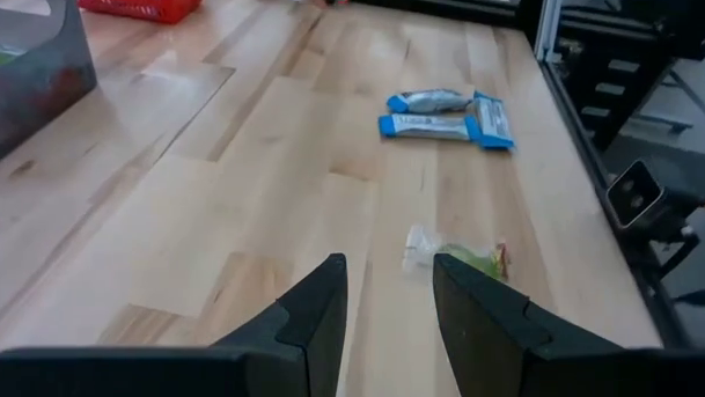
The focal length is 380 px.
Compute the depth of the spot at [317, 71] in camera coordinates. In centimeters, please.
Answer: 42.8 cm from the camera.
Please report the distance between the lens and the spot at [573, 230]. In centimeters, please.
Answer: About 28.5 cm.
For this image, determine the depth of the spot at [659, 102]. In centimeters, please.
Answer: Somewhere near 244.9 cm.
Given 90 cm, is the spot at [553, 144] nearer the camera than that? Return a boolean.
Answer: true
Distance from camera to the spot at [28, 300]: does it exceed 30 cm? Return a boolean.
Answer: false
